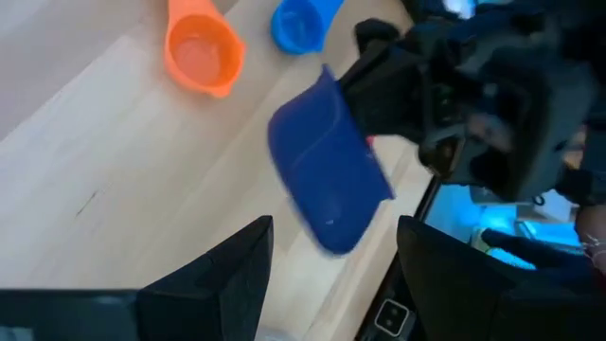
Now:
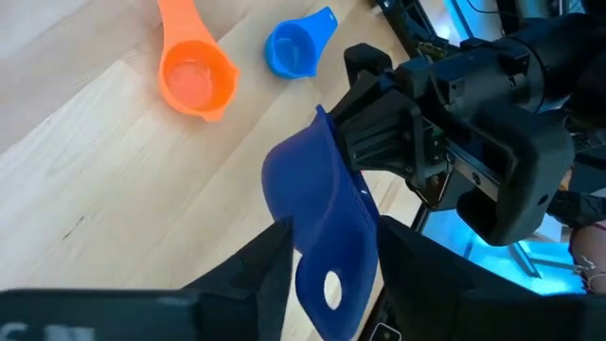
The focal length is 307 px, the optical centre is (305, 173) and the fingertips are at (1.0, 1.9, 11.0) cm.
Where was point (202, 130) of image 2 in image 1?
[210, 106]
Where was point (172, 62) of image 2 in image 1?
[178, 37]
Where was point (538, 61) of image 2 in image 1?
[555, 21]
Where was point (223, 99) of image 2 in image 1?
[230, 75]
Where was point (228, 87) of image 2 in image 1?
[235, 62]
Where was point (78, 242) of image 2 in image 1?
[90, 218]
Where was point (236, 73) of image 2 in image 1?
[242, 48]
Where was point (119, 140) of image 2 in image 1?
[129, 116]
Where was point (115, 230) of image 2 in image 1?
[127, 206]
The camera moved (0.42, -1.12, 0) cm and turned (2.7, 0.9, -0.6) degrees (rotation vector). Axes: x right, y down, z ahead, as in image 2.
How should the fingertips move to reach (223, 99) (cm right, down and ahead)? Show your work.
In image 1: (230, 75)
Lens distortion: small, but the point shifts too little to triangulate reliably
Depth ≈ 31.6 cm
Right of the camera = (x − centre x) × depth / focal length = (223 − 305) × 31.6 / 307 = -8.4 cm
Down from the camera = (y − centre y) × depth / focal length = (99 − 173) × 31.6 / 307 = -7.6 cm
Offset = (right, down, depth) − fingertips = (-8.4, -7.6, 31.6) − (1.0, 1.9, 11.0) = (-9.4, -9.5, 20.6) cm
If I closed now, would that point be between the fingertips? no
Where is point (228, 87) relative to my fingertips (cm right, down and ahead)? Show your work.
In image 1: (235, 62)
Lens distortion: small, but the point shifts too little to triangulate reliably
Depth ≈ 31.8 cm
Right of the camera = (x − centre x) × depth / focal length = (228 − 305) × 31.8 / 307 = -8.0 cm
Down from the camera = (y − centre y) × depth / focal length = (87 − 173) × 31.8 / 307 = -8.9 cm
Offset = (right, down, depth) − fingertips = (-8.0, -8.9, 31.8) − (1.0, 1.9, 11.0) = (-9.0, -10.8, 20.8) cm
If I closed now, would that point be between the fingertips? no
